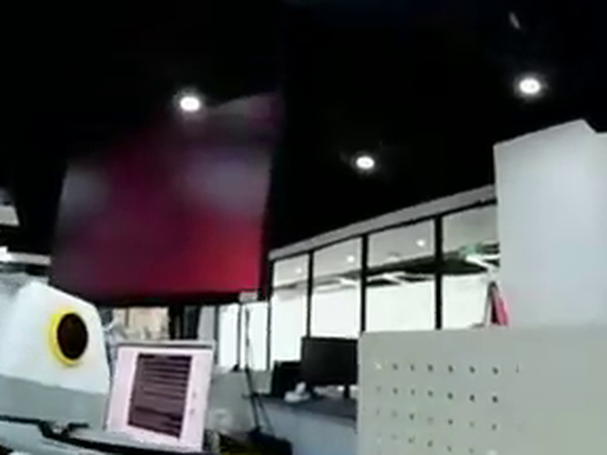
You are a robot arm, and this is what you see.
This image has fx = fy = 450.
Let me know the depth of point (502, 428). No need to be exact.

33 centimetres

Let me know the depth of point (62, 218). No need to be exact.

93 centimetres

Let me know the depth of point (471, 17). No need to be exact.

245 centimetres

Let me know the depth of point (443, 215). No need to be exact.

411 centimetres

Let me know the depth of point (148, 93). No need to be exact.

341 centimetres

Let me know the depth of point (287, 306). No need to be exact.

591 centimetres

